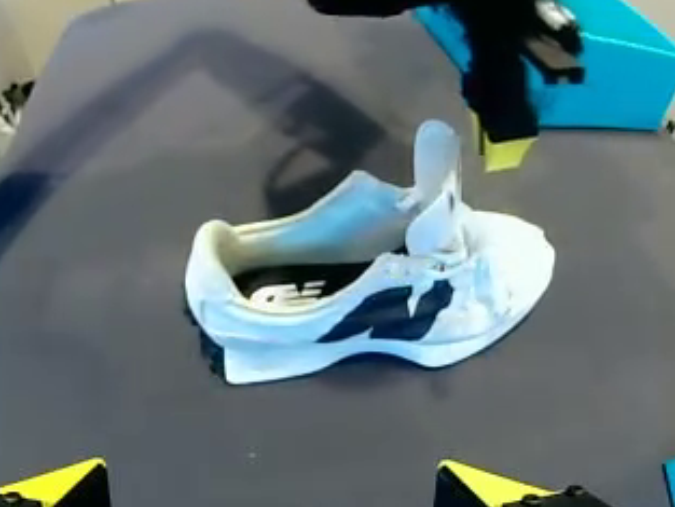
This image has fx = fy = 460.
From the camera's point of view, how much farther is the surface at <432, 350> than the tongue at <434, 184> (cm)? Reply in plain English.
Depth-wise, the surface at <432, 350> exceeds the tongue at <434, 184> by 4.7 centimetres.

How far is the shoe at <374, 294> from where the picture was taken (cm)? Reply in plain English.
Seen from the camera, the shoe at <374, 294> lies at a depth of 28.2 centimetres.

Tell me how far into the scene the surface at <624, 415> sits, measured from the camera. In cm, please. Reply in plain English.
The surface at <624, 415> lies at roughly 31.8 centimetres from the camera.

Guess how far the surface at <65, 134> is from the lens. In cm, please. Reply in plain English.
In camera coordinates, the surface at <65, 134> has a depth of 50.7 centimetres.

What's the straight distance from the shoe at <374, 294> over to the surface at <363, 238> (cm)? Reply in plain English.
Taking depth into account, the shoe at <374, 294> and the surface at <363, 238> are 6.3 centimetres apart.

